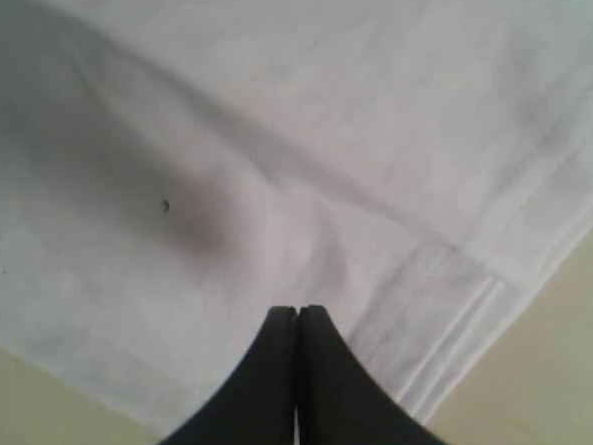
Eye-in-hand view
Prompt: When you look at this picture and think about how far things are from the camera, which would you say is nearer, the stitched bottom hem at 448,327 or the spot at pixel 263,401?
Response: the spot at pixel 263,401

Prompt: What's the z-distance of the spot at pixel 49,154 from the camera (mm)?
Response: about 149 mm

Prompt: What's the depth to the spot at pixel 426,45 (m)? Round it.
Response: about 0.13 m

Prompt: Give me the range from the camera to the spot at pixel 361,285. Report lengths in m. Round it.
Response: about 0.15 m

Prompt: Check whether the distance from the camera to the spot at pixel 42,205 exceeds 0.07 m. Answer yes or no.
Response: yes

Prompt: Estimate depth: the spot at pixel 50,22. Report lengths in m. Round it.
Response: about 0.14 m

